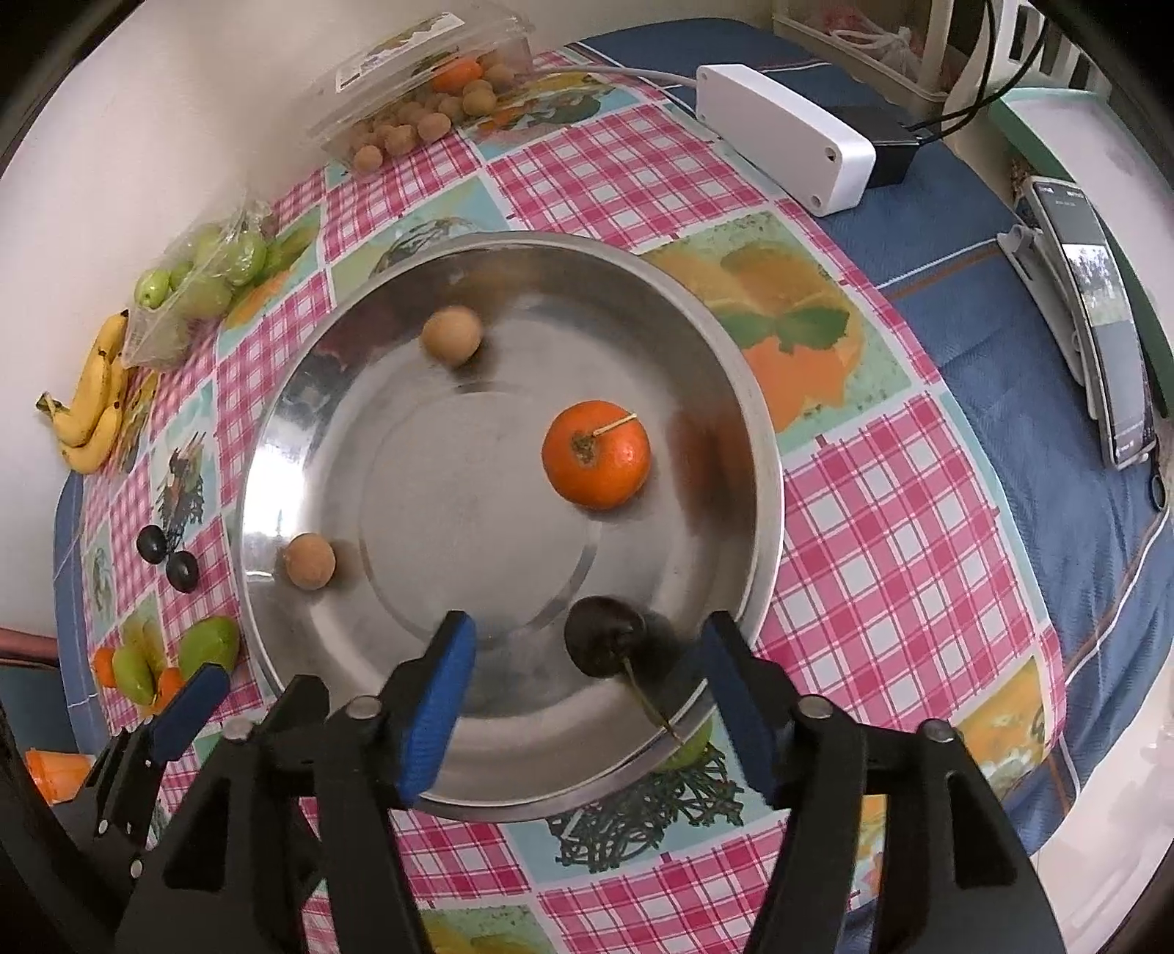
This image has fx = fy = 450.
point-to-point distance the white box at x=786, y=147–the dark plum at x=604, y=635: 9.7 inches
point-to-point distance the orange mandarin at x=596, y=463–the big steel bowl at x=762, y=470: 2.1 inches
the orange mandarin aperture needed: 1.5 inches
